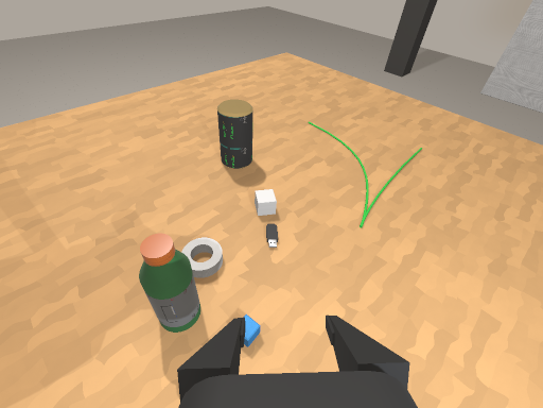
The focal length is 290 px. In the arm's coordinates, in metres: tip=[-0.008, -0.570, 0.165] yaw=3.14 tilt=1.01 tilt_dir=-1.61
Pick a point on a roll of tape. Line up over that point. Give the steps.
Roll of tape: at (202, 248)
Spot straight below the gripper: (269, 398)
Offset right in the image: about -0.098 m
Offset up in the image: about 0.191 m
Image right, in the arm's axes = (cos(yaw), sin(yaw)) = (cos(3.14), sin(3.14)) = (-1.000, 0.002)
Image up, in the arm's axes = (-sin(yaw), cos(yaw)) = (-0.002, -1.000)
Move = offset right * image right + offset up * image up = -0.098 * (-1.000, 0.002) + 0.191 * (-0.002, -1.000) = (0.098, -0.191) m
Target = tip + move = (-0.008, -0.570) + (0.098, -0.191) = (0.090, -0.761) m
Length of the move = sqrt(0.098^2 + (-0.191)^2) = 0.215 m
Lined up before moving (within 0.02 m)? 0.215 >= 0.02, so no
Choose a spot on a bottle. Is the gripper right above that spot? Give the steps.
Bottle: at (169, 284)
Spot straight below the gripper: (269, 398)
Offset right in the image: about -0.103 m
Offset up in the image: about 0.076 m
Image right, in the arm's axes = (cos(yaw), sin(yaw)) = (cos(3.14), sin(3.14)) = (-1.000, 0.002)
Image up, in the arm's axes = (-sin(yaw), cos(yaw)) = (-0.002, -1.000)
Move = offset right * image right + offset up * image up = -0.103 * (-1.000, 0.002) + 0.076 * (-0.002, -1.000) = (0.103, -0.076) m
Target = tip + move = (-0.008, -0.570) + (0.103, -0.076) = (0.095, -0.646) m
Length of the move = sqrt(0.103^2 + (-0.076)^2) = 0.128 m
Lined up (within 0.02 m)? 0.128 >= 0.02, so no
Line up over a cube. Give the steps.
Cube: at (250, 330)
Spot straight below the gripper: (269, 398)
Offset right in the image: about -0.022 m
Offset up in the image: about 0.062 m
Image right, in the arm's axes = (cos(yaw), sin(yaw)) = (cos(3.14), sin(3.14)) = (-1.000, 0.002)
Image up, in the arm's axes = (-sin(yaw), cos(yaw)) = (-0.002, -1.000)
Move = offset right * image right + offset up * image up = -0.022 * (-1.000, 0.002) + 0.062 * (-0.002, -1.000) = (0.022, -0.062) m
Target = tip + move = (-0.008, -0.570) + (0.022, -0.062) = (0.014, -0.632) m
Length of the move = sqrt(0.022^2 + (-0.062)^2) = 0.066 m
Lined up before moving (within 0.02 m)? 0.066 >= 0.02, so no
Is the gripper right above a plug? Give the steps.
Plug: at (272, 235)
Spot straight below the gripper: (269, 398)
Offset right in the image: about 0.009 m
Offset up in the image: about 0.218 m
Image right, in the arm's axes = (cos(yaw), sin(yaw)) = (cos(3.14), sin(3.14)) = (-1.000, 0.002)
Image up, in the arm's axes = (-sin(yaw), cos(yaw)) = (-0.002, -1.000)
Move = offset right * image right + offset up * image up = 0.009 * (-1.000, 0.002) + 0.218 * (-0.002, -1.000) = (-0.009, -0.218) m
Target = tip + move = (-0.008, -0.570) + (-0.009, -0.218) = (-0.017, -0.788) m
Length of the move = sqrt((-0.009)^2 + (-0.218)^2) = 0.218 m
Lined up (within 0.02 m)? 0.218 >= 0.02, so no
